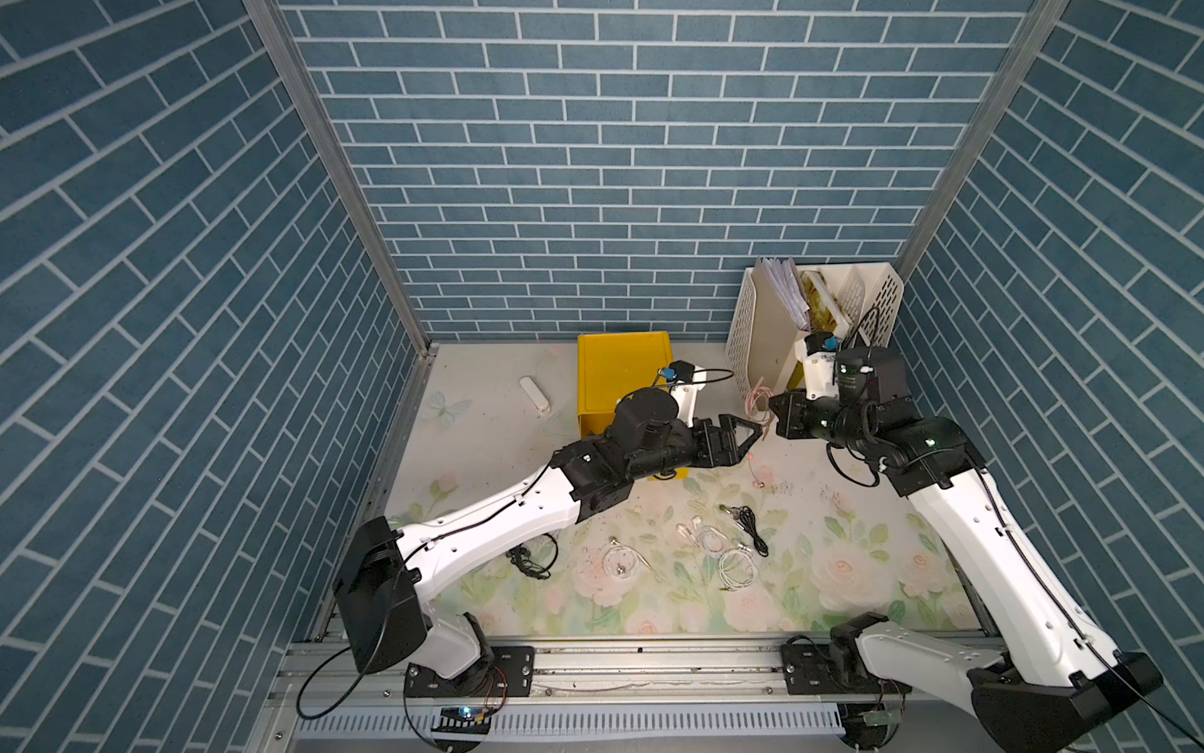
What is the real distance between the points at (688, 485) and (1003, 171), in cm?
81.3
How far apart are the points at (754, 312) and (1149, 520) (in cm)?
64.2
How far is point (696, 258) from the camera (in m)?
1.075
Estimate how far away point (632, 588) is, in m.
0.837
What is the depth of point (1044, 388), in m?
0.730
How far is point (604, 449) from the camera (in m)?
0.571
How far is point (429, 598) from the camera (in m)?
0.437
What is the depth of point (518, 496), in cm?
48.9
